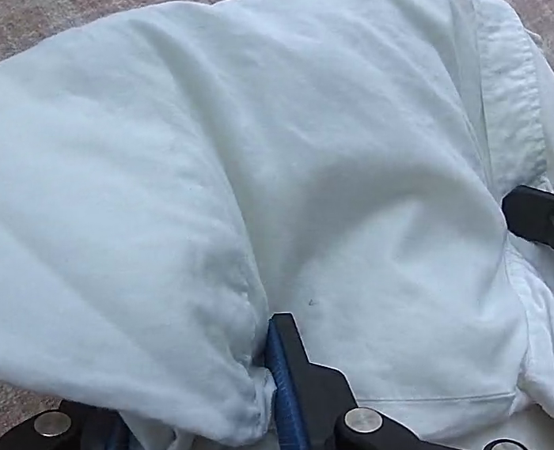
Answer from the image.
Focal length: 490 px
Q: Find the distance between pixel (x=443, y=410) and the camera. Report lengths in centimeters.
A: 12.2 centimeters
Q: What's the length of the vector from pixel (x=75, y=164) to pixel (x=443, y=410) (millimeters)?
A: 112 millimeters
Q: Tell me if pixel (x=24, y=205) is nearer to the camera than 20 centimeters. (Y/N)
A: Y
